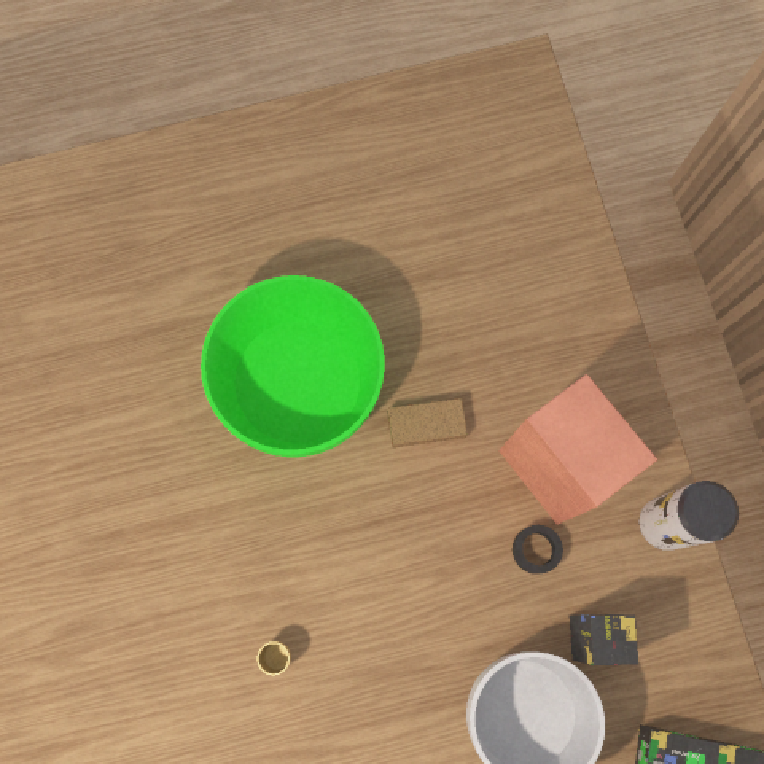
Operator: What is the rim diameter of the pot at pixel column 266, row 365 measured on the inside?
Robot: 168 millimetres
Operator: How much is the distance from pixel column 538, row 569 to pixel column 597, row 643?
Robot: 108 millimetres
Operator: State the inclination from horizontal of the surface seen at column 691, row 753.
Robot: 0 degrees
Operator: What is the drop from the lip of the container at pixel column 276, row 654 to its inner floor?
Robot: 45 millimetres
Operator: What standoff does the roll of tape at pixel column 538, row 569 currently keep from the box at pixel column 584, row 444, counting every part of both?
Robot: 10 millimetres
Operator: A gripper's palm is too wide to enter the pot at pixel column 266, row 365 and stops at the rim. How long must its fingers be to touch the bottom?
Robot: 80 millimetres
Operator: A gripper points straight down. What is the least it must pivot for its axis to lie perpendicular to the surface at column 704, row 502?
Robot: 0 degrees
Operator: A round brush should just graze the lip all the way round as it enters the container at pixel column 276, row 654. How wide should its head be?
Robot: 27 millimetres
